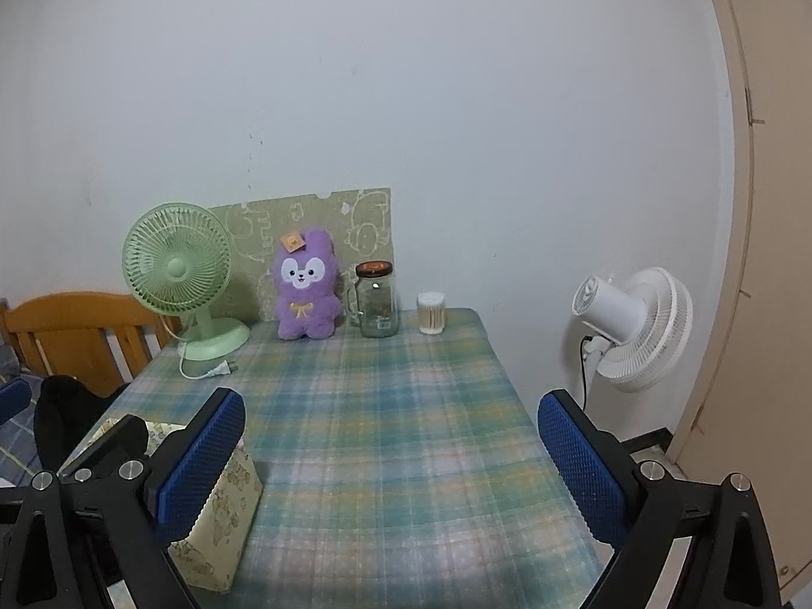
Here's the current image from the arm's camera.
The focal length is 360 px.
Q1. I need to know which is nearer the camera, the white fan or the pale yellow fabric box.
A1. Of the pale yellow fabric box and the white fan, the one nearer the lens is the pale yellow fabric box.

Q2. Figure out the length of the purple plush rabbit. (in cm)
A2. In real life, the purple plush rabbit is about 22.2 cm long.

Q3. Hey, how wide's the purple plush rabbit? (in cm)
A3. The physical width of the purple plush rabbit comes out to 13.2 cm.

